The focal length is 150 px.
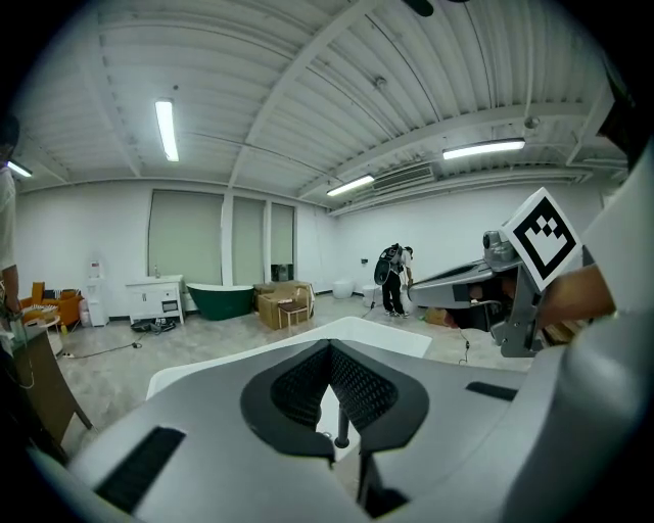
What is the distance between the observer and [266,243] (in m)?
3.645

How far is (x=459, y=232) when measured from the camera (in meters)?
2.683

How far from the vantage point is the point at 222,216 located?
2.962 meters

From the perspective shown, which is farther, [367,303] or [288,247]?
[288,247]

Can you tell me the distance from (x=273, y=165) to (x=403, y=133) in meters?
2.377

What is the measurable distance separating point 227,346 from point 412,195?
4.614 metres

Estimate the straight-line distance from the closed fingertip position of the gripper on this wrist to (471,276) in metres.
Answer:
0.141

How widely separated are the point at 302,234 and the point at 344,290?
199.4cm

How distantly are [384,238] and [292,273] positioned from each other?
271.4 centimetres

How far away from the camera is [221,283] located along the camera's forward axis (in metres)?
3.050

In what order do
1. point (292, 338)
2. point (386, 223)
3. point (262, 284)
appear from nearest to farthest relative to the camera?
point (292, 338), point (262, 284), point (386, 223)

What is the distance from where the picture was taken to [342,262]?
497.5 cm

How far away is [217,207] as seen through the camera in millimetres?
2928

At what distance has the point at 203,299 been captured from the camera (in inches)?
87.60

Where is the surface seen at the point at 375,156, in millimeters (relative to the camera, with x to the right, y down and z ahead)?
(780, -1727, 2163)

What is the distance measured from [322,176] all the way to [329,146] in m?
0.925

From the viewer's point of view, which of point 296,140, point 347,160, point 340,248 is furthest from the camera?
point 340,248

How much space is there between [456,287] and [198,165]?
386.9cm

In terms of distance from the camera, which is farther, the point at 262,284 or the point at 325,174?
the point at 262,284

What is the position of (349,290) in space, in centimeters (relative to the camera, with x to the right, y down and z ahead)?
(64.4, 80.3, 435.1)

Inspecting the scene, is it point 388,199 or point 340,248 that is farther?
point 340,248

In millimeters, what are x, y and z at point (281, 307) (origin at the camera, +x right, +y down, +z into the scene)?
(-675, 667, 2167)

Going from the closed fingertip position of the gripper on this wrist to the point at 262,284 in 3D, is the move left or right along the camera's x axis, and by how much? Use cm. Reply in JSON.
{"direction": "left", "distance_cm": 142.1}

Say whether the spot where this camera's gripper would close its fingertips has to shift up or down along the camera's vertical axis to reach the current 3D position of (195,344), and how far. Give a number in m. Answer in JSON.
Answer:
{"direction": "down", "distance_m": 1.060}

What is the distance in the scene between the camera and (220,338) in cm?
184.3

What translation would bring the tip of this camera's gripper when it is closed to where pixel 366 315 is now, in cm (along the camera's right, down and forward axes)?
(78.7, 102.3, 290.8)

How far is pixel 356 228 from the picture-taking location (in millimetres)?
4573
